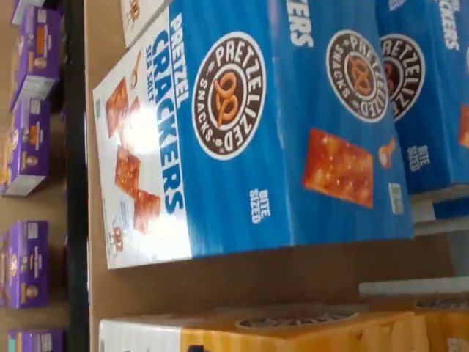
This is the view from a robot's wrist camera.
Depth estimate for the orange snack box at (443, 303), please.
~27.7 cm
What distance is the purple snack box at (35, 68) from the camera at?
~78.0 cm
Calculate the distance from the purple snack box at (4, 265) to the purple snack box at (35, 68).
~35.6 cm
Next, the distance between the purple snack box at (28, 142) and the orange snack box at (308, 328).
~71.1 cm
